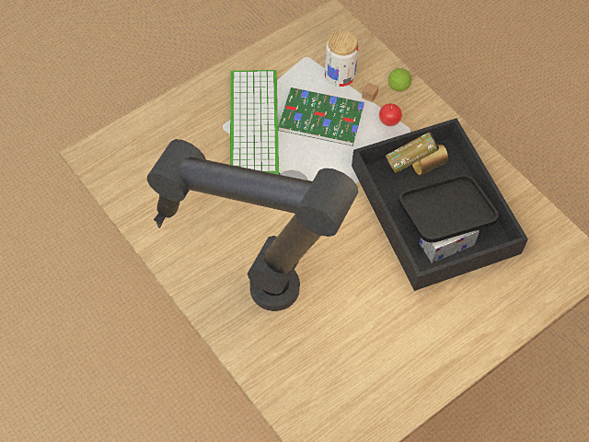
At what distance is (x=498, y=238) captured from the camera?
2.408 metres

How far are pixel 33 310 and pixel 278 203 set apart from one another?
1.397 meters

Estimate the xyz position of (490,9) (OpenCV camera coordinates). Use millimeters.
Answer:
(776, -834, 3717)

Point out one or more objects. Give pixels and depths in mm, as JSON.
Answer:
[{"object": "keyboard", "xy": [254, 120], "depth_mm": 2579}, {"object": "can", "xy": [411, 152], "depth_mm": 2402}]

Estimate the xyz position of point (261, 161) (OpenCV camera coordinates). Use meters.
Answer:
(-0.087, -0.158, 2.508)

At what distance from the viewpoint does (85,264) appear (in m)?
3.098

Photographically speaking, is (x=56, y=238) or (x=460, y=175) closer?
(x=460, y=175)

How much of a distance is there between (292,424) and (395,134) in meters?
0.869

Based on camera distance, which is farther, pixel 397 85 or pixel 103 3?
pixel 103 3

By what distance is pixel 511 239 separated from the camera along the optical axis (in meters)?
2.398

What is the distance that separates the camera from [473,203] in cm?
237.9

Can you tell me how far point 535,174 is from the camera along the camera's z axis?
3.312 m

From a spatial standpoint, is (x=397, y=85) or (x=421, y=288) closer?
(x=421, y=288)

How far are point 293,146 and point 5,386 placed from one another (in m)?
1.172

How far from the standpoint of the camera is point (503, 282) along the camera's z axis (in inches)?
92.42

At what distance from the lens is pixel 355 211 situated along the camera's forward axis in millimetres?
2449

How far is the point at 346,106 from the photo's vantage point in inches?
102.61

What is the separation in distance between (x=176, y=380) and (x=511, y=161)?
140.4cm
